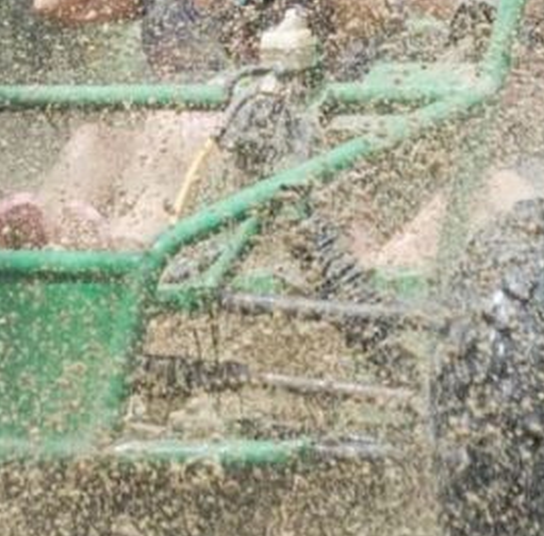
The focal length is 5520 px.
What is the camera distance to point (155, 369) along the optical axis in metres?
9.48

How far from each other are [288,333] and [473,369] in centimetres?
102

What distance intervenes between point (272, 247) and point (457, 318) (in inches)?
41.7

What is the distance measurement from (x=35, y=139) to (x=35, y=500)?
826 cm

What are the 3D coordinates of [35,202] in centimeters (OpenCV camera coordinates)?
(-44, -12, 1038)

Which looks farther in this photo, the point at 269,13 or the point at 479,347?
the point at 269,13

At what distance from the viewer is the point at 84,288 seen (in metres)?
9.36

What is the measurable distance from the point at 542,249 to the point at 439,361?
313 mm

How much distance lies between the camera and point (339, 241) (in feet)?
31.7

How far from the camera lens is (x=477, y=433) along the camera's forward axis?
882cm

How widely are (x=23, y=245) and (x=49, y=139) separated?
7335 millimetres

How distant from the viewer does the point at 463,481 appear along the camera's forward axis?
8816 mm

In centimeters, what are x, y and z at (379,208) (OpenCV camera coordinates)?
(20, -11, 1027)

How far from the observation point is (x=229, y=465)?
9129 mm

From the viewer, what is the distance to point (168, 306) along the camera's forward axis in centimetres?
932

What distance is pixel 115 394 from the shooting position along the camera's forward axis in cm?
929

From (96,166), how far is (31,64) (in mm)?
7416

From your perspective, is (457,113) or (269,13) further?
(269,13)

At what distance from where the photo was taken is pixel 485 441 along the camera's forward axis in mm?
8816

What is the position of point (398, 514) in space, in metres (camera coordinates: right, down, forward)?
(0.22, 0.43, 9.73)
